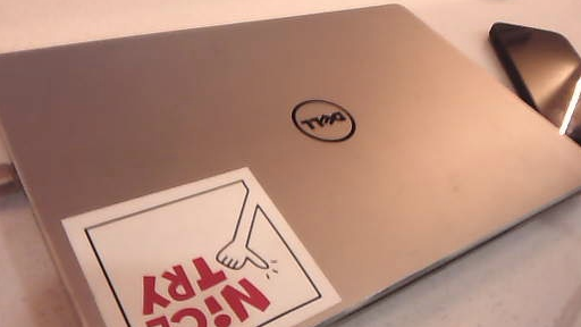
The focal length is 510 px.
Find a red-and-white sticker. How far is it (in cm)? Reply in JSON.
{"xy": [199, 271], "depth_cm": 22.3}
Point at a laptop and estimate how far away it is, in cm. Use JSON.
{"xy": [236, 183], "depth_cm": 26.4}
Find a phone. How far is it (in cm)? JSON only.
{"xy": [552, 78], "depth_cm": 44.6}
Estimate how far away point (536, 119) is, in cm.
37.0
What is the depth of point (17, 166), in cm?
24.1
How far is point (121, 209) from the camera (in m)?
0.237
